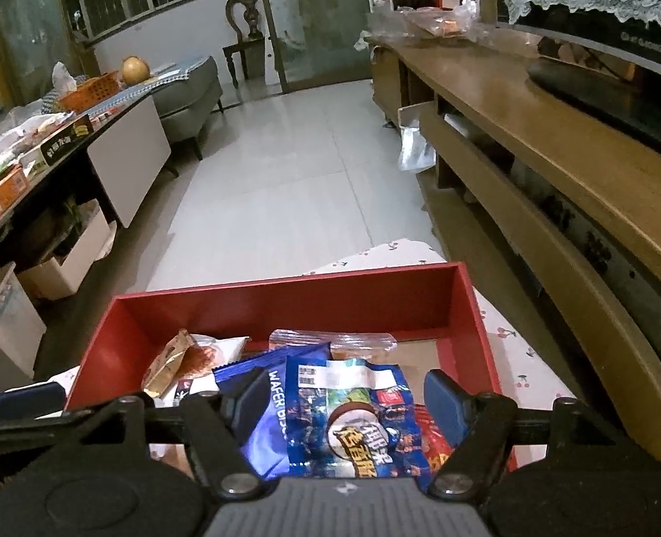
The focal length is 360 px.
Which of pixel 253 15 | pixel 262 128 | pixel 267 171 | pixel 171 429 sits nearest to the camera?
pixel 171 429

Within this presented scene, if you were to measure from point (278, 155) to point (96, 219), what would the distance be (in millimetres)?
765

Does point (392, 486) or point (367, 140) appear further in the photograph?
point (367, 140)

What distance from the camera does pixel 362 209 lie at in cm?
96.4

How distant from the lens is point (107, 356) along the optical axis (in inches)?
9.83

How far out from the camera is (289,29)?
2.094 metres

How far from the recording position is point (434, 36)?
764 millimetres

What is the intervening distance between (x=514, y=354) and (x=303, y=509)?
258mm

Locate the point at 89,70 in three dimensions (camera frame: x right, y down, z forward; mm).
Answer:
(-2370, -1981, 2606)

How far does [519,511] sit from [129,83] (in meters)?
1.906

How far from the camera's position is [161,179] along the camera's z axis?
56.95 inches

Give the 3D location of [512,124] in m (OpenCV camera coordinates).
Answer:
(0.178, -0.146, 0.311)

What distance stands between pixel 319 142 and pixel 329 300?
1245 mm

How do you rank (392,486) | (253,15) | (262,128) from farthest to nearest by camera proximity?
(253,15)
(262,128)
(392,486)

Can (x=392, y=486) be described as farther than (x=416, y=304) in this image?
No

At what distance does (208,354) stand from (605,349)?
31.2 centimetres

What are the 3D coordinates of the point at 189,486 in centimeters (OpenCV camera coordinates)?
(-2.4, 3.6, 5.1)

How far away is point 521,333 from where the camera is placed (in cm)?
43.7

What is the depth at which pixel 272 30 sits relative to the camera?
2.059m

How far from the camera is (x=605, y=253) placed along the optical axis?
0.263 m

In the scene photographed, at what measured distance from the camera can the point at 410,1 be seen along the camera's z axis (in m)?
1.039

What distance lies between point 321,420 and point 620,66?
29.02 inches

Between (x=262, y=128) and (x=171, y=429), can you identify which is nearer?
(x=171, y=429)
